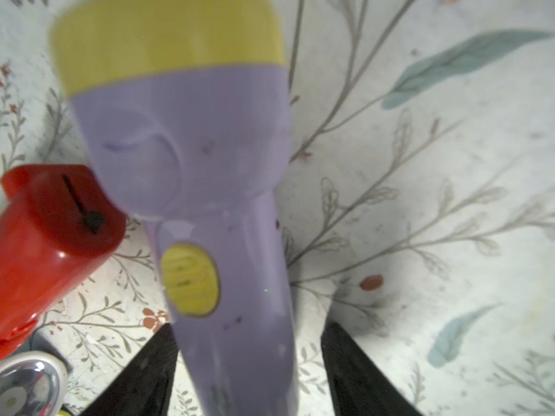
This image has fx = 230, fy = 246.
estimated depth of the spot at pixel (57, 216): 6.7 cm
the spot at pixel (96, 216) vs the spot at pixel (302, 351) closest: The spot at pixel (96, 216)
depth to the spot at pixel (416, 114): 6.8 cm
the spot at pixel (365, 383) z-depth: 7.0 cm
true distance the spot at pixel (96, 216) to the spot at pixel (156, 348): 4.8 cm
